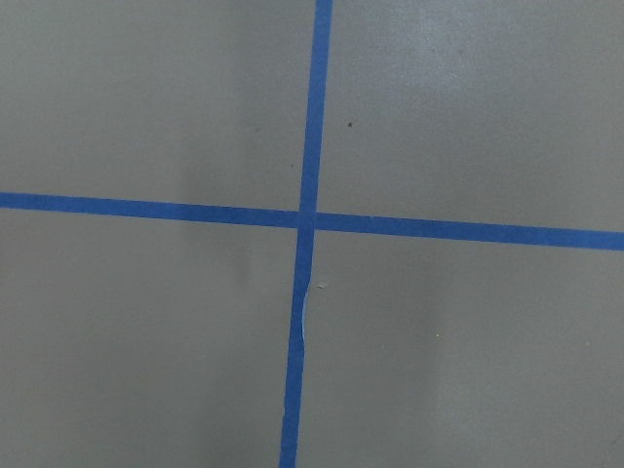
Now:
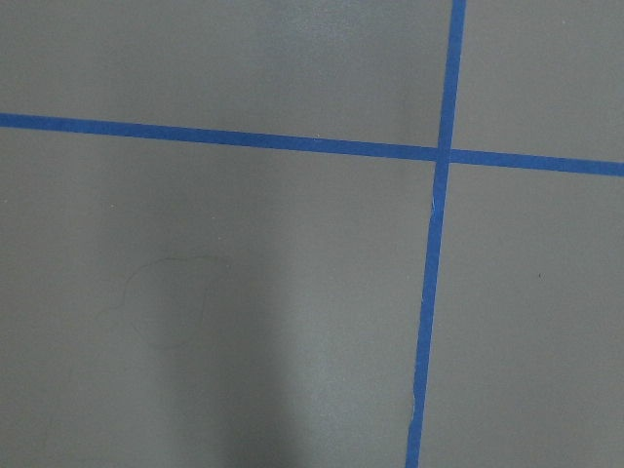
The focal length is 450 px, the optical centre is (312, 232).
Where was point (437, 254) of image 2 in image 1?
out of view
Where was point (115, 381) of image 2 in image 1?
out of view
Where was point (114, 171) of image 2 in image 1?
[581, 294]
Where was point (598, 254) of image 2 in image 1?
out of view
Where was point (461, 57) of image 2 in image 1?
out of view
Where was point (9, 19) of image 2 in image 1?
[441, 100]
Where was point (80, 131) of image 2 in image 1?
[535, 242]
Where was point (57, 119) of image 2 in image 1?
[503, 227]
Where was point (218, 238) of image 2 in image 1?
out of view
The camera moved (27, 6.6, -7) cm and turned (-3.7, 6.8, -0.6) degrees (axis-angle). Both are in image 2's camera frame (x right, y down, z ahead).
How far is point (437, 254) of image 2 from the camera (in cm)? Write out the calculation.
Match in image 1: out of view, so can't triangulate
Depth ≈ 34.7 cm
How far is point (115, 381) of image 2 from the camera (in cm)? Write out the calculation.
Match in image 1: out of view, so can't triangulate
Depth ≈ 35.1 cm
